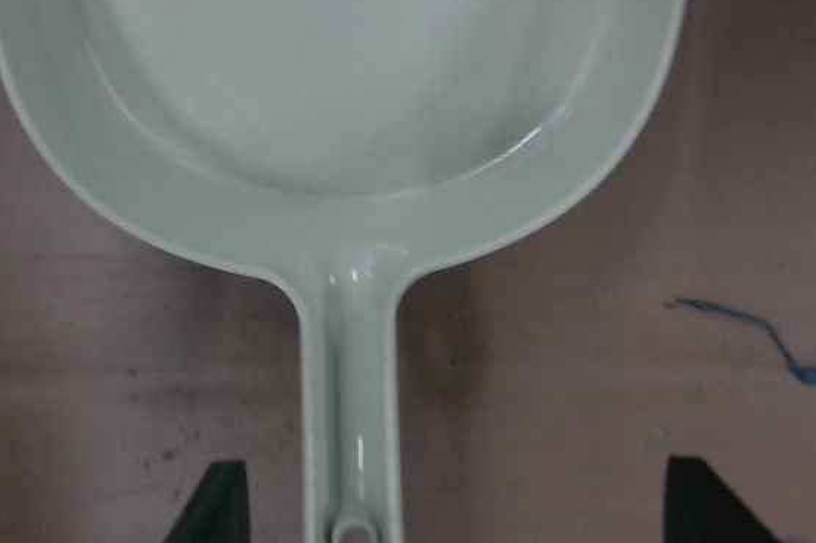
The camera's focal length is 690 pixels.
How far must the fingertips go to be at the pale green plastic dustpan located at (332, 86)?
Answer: 15.5 centimeters
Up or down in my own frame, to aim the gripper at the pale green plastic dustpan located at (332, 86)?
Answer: up
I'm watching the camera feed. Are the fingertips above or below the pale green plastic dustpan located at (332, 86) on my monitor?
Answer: below
